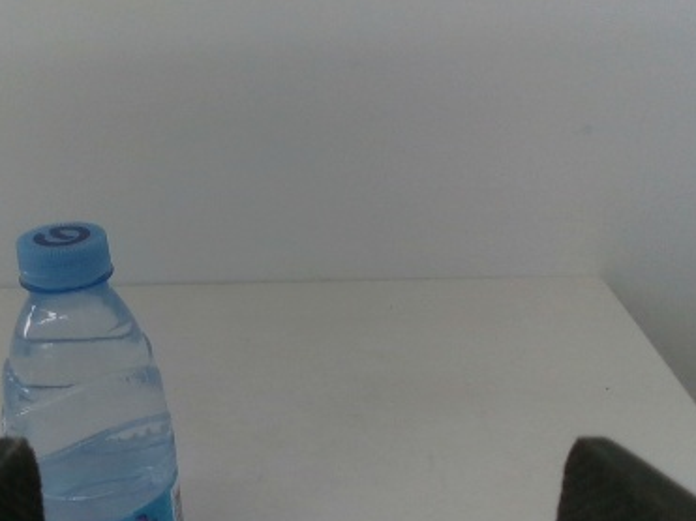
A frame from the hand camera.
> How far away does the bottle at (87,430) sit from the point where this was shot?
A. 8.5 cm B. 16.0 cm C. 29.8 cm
C. 29.8 cm
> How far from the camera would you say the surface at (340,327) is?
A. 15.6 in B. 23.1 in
B. 23.1 in
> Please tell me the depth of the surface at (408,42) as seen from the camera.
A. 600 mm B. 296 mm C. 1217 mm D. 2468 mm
A. 600 mm
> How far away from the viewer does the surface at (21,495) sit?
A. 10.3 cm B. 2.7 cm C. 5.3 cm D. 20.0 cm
A. 10.3 cm
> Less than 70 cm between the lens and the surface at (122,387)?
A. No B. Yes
B. Yes
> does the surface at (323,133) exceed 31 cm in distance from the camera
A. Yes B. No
A. Yes
